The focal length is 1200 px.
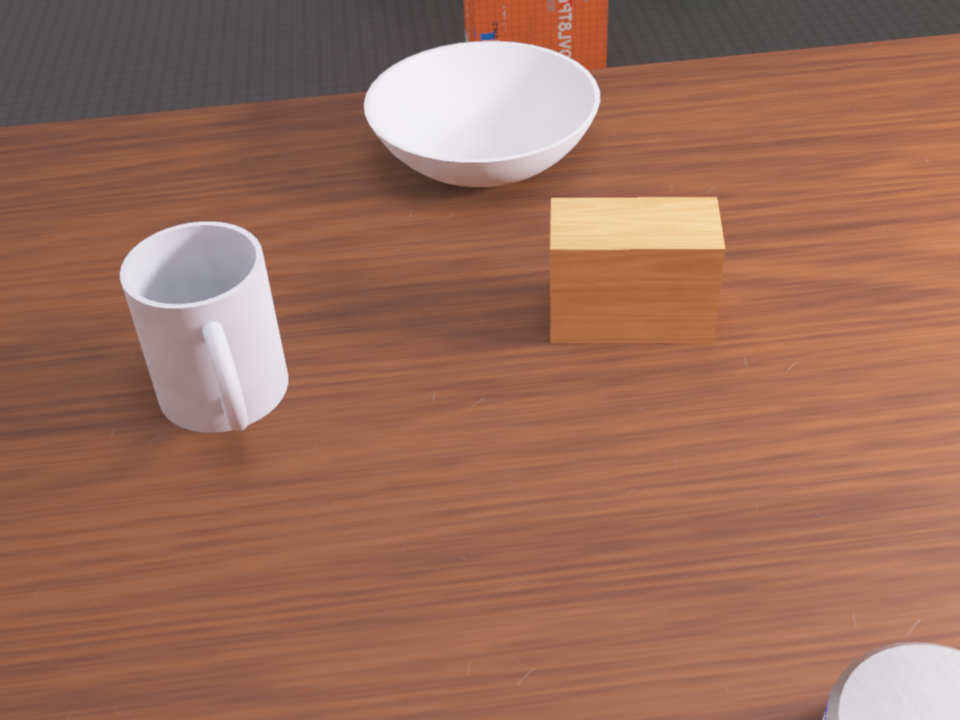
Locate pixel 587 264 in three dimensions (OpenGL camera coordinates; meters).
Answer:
(0.058, 0.052, -0.648)

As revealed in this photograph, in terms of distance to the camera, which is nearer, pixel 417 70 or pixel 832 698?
pixel 832 698

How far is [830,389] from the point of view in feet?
2.13

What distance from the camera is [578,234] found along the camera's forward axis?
651mm

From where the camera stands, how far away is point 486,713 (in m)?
0.51

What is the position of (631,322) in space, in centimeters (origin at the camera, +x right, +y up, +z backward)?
(8.5, 2.1, -67.4)

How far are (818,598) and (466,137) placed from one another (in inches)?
17.07

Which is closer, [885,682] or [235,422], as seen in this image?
[885,682]

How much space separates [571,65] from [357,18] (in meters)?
2.12

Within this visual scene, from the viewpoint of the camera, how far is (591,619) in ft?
1.79

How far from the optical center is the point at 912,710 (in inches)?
18.35

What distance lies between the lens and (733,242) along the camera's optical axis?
751 mm

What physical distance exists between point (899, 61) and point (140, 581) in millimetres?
674

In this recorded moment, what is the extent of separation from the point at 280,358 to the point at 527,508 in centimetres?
16.3

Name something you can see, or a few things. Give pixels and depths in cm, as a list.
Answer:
- bowl [482,111]: 86.6 cm

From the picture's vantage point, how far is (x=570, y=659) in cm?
53.1

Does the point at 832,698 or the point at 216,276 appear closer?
the point at 832,698

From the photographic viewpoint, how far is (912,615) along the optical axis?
54.0 cm
